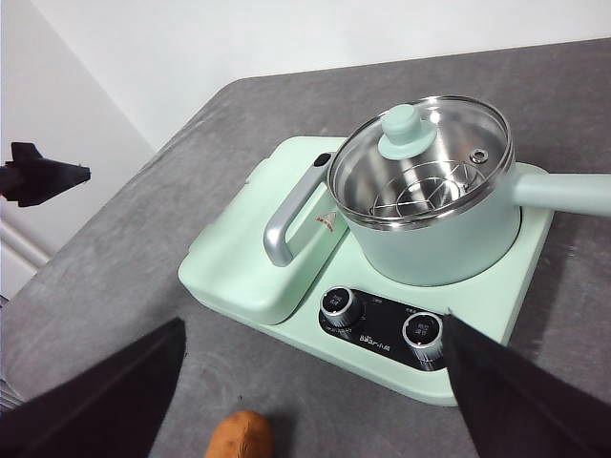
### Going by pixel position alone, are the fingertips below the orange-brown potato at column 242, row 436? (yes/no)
No

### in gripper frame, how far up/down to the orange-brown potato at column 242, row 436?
Down: 23.0 cm

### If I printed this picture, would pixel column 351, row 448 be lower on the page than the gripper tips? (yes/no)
Yes

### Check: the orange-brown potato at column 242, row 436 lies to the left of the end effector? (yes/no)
Yes

